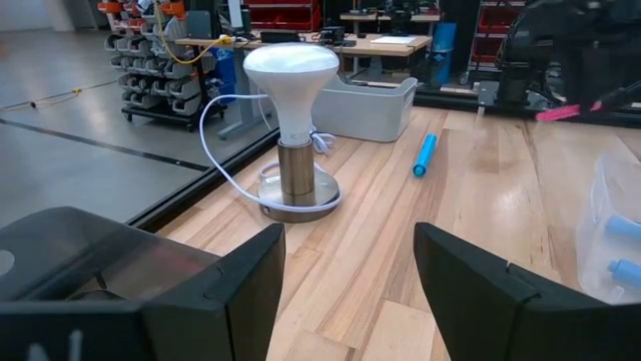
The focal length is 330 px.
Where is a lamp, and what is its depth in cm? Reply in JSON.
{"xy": [290, 69], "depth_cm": 29.2}
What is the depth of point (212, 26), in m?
2.51
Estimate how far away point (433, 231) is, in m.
0.10
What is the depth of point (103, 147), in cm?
277.0
